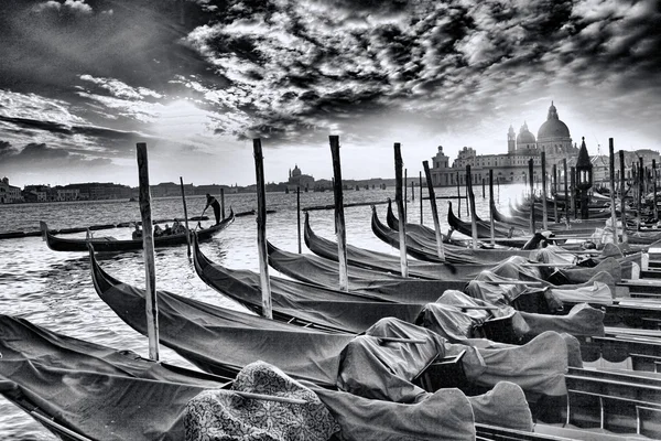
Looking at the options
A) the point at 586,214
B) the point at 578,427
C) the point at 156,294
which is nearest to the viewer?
the point at 578,427

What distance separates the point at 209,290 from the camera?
12.5 metres

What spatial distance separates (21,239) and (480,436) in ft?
104

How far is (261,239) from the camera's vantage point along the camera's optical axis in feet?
23.4

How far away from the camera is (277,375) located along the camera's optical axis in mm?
3188

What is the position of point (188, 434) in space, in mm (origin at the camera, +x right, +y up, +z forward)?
(-824, -1247, 2820)

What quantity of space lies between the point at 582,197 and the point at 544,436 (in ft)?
64.3

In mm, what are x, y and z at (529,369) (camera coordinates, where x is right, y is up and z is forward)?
(1533, -1151, 3734)

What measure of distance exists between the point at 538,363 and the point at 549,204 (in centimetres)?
2464

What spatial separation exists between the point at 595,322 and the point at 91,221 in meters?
52.1

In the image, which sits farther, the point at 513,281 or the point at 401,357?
the point at 513,281

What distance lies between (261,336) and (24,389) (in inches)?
82.9

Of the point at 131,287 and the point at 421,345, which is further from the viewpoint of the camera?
the point at 131,287

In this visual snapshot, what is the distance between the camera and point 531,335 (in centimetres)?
493

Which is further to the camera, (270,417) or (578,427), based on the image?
(578,427)

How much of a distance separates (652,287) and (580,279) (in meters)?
0.94

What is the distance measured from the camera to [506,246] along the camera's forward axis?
14805mm

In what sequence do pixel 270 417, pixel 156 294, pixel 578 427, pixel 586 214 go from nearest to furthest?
pixel 270 417
pixel 578 427
pixel 156 294
pixel 586 214

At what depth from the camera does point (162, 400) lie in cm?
363

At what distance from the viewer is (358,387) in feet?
11.4

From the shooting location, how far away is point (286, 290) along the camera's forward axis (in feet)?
24.2

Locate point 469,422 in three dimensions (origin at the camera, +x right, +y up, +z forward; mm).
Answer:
(792, -1148, 2752)

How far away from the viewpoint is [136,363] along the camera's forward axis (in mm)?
4516
